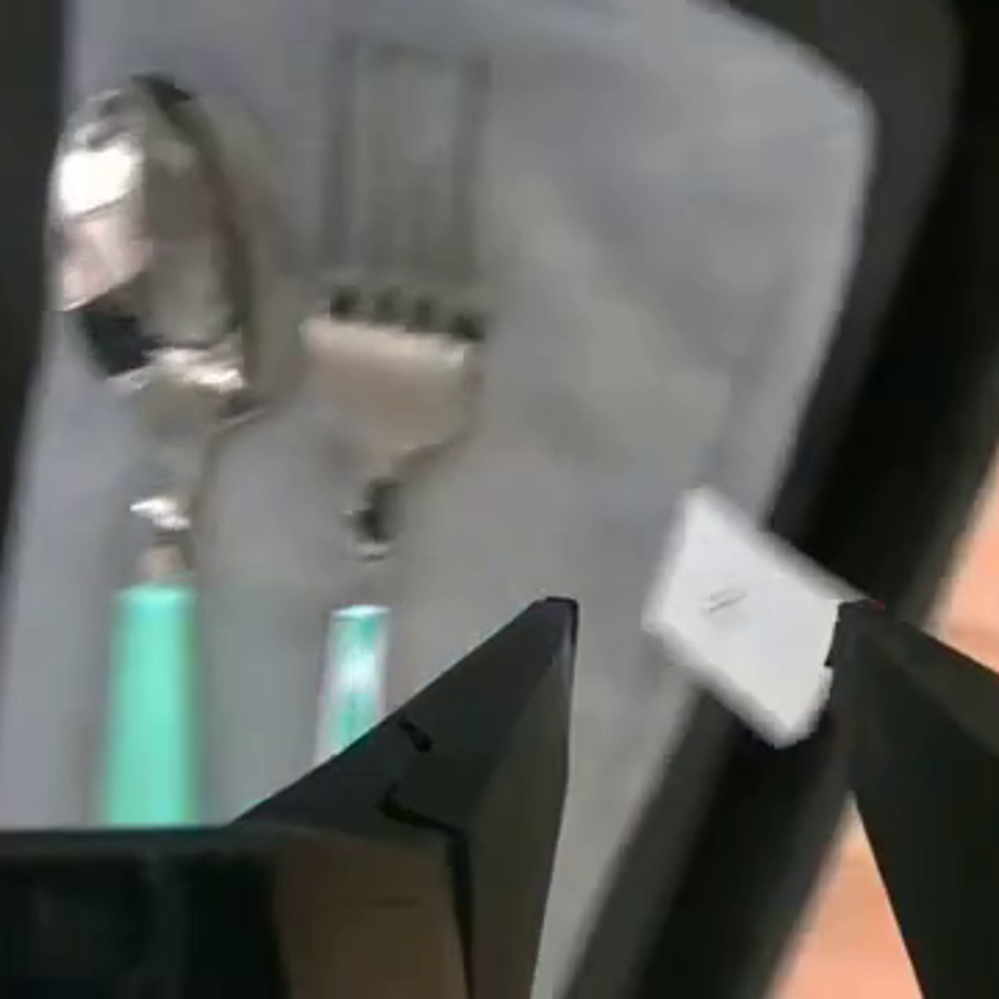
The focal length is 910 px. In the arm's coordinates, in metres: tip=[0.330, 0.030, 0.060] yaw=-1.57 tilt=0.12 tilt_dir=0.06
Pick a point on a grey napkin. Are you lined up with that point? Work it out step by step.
Grey napkin: pixel (584, 278)
Where the gripper would land: (688, 515)
Offset right in the picture ~ -0.019 m
Offset up in the picture ~ 0.043 m
Picture right, in the arm's axes = (cos(yaw), sin(yaw)) = (cos(-1.57), sin(-1.57)) = (0.001, -1.000)
Picture up, in the arm's axes = (-sin(yaw), cos(yaw)) = (1.000, 0.001)
Move = offset right * picture right + offset up * picture up = -0.019 * (0.001, -1.000) + 0.043 * (1.000, 0.001) = (0.043, 0.019) m
New position = tip + move = (0.330, 0.030) + (0.043, 0.019) = (0.373, 0.049) m
Distance to move = sqrt(0.043**2 + 0.019**2) = 0.047 m
Lined up (within 0.02 m)? 0.047 >= 0.02, so no
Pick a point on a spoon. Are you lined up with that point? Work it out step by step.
Spoon: pixel (142, 226)
Where the gripper would land: (688, 515)
Offset right in the picture ~ -0.095 m
Offset up in the picture ~ 0.052 m
Picture right, in the arm's axes = (cos(yaw), sin(yaw)) = (cos(-1.57), sin(-1.57)) = (0.001, -1.000)
Picture up, in the arm's axes = (-sin(yaw), cos(yaw)) = (1.000, 0.001)
Move = offset right * picture right + offset up * picture up = -0.095 * (0.001, -1.000) + 0.052 * (1.000, 0.001) = (0.052, 0.095) m
New position = tip + move = (0.330, 0.030) + (0.052, 0.095) = (0.382, 0.125) m
Distance to move = sqrt(0.052**2 + 0.095**2) = 0.108 m
Lined up (within 0.02 m)? 0.108 >= 0.02, so no
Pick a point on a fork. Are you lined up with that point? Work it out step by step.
Fork: pixel (392, 376)
Where the gripper would land: (688, 515)
Offset right in the picture ~ -0.053 m
Offset up in the picture ~ 0.026 m
Picture right, in the arm's axes = (cos(yaw), sin(yaw)) = (cos(-1.57), sin(-1.57)) = (0.001, -1.000)
Picture up, in the arm's axes = (-sin(yaw), cos(yaw)) = (1.000, 0.001)
Move = offset right * picture right + offset up * picture up = -0.053 * (0.001, -1.000) + 0.026 * (1.000, 0.001) = (0.026, 0.053) m
New position = tip + move = (0.330, 0.030) + (0.026, 0.053) = (0.356, 0.083) m
Distance to move = sqrt(0.026**2 + 0.053**2) = 0.059 m
Lined up (within 0.02 m)? 0.059 >= 0.02, so no
